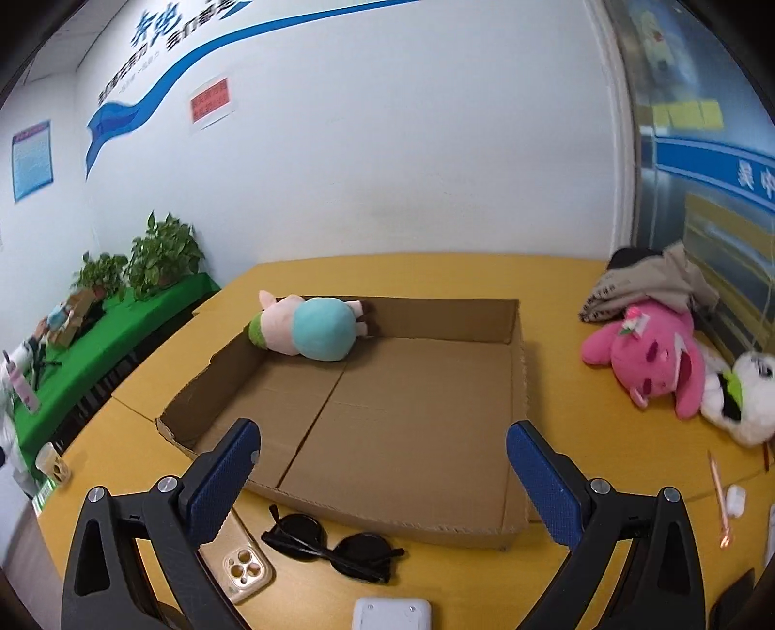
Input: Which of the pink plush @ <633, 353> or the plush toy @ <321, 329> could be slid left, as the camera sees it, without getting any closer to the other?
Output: The plush toy
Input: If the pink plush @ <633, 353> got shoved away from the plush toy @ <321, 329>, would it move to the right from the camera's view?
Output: Yes
